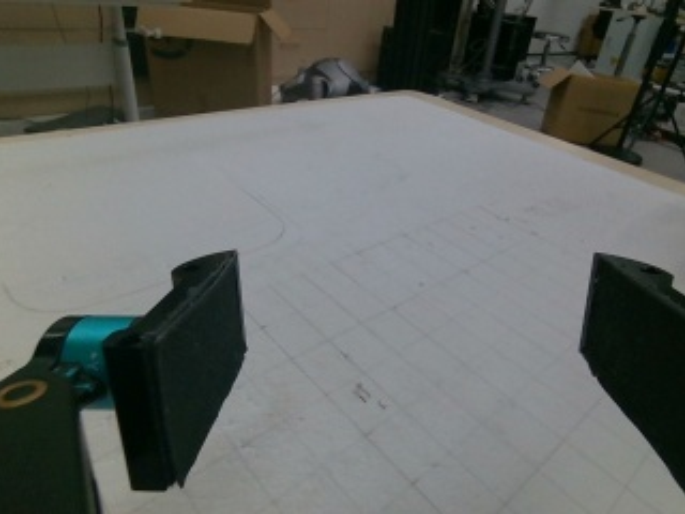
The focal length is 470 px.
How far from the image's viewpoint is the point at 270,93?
2.38 meters

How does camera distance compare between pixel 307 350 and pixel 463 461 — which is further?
pixel 307 350

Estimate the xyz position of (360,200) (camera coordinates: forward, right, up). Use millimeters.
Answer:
(330, 13, 40)

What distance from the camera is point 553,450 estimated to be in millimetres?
168

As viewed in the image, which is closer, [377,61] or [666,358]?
[666,358]

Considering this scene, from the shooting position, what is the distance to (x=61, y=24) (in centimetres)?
177.8

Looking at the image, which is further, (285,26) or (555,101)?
(555,101)

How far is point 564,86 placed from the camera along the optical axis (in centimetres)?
250.7

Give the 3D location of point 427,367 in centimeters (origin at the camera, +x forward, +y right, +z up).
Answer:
(20.0, 3.7, -4.8)

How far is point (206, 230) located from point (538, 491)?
0.21 metres

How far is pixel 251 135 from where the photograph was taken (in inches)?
16.63

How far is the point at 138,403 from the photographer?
68 millimetres

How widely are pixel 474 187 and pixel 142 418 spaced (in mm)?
338

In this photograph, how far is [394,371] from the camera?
196 mm

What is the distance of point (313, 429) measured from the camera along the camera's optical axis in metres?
0.17

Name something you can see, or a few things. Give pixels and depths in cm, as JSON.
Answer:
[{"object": "gridded white mat", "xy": [418, 322], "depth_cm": 22.4}]

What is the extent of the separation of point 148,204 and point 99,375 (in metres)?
0.24

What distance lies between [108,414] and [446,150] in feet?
1.18
